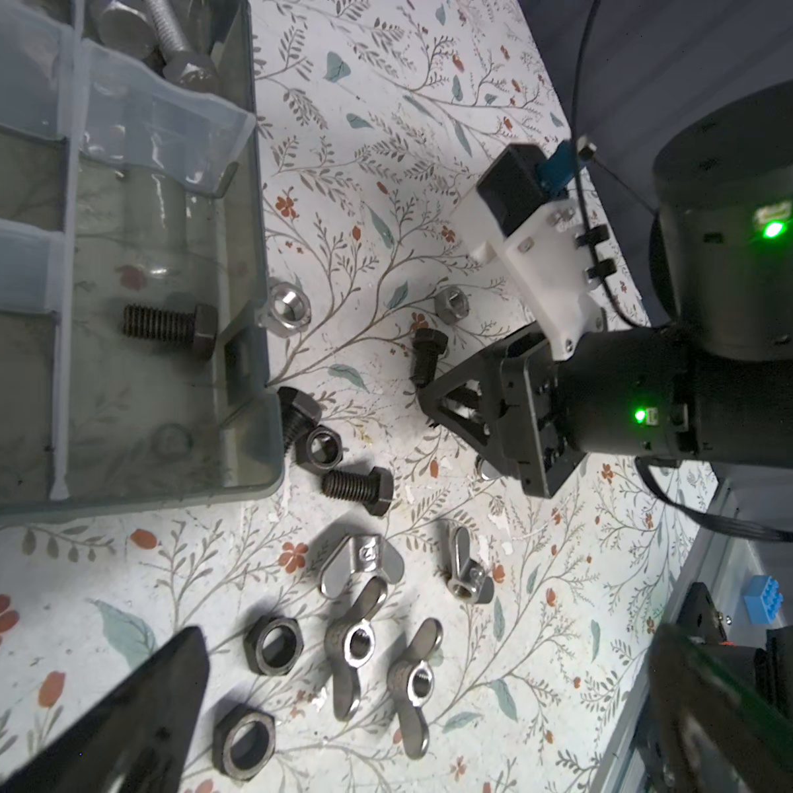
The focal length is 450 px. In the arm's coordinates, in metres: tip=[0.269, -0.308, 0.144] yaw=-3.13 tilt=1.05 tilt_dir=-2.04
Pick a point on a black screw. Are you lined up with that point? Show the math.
Black screw: pixel (367, 488)
Spot straight below the gripper: (228, 633)
Gap right in the picture ≈ 0.054 m
Gap up in the picture ≈ 0.060 m
Picture right, in the arm's axes = (cos(yaw), sin(yaw)) = (cos(-3.13), sin(-3.13)) = (-1.000, -0.012)
Picture up, in the arm's axes = (-sin(yaw), cos(yaw)) = (0.012, -1.000)
Move = gap right × picture right + gap up × picture up = 0.054 × (-1.000, -0.012) + 0.060 × (0.012, -1.000) = (-0.053, -0.061) m
Goal = tip + move = (0.269, -0.308) + (-0.053, -0.061) = (0.216, -0.369) m
Distance to move = √((-0.053)² + (-0.061)²) = 0.081 m
Lined up (within 0.02 m)? 0.081 ≥ 0.02, so no
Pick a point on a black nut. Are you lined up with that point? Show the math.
Black nut: pixel (270, 656)
Spot straight below the gripper: (228, 633)
Gap right in the picture ≈ 0.018 m
Gap up in the picture ≈ -0.009 m
Picture right, in the arm's axes = (cos(yaw), sin(yaw)) = (cos(-3.13), sin(-3.13)) = (-1.000, -0.012)
Picture up, in the arm's axes = (-sin(yaw), cos(yaw)) = (0.012, -1.000)
Move = gap right × picture right + gap up × picture up = 0.018 × (-1.000, -0.012) + (-0.009) × (0.012, -1.000) = (-0.018, 0.009) m
Goal = tip + move = (0.269, -0.308) + (-0.018, 0.009) = (0.251, -0.299) m
Distance to move = √((-0.018)² + 0.009²) = 0.02012 m
Lined up (within 0.02 m)? 0.02012 ≥ 0.02, so no
